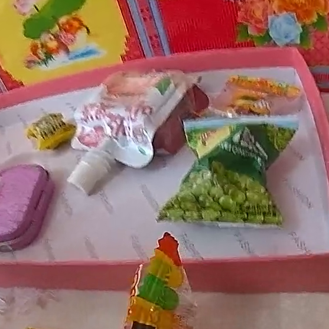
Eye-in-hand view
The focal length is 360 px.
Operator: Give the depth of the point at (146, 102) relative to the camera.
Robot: 214 mm
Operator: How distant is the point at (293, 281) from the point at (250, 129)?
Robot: 73 mm
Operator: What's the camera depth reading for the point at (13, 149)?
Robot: 279 mm
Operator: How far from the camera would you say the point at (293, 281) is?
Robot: 134 mm
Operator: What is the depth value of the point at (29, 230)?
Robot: 193 mm
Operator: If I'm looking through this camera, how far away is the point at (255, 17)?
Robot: 231 mm
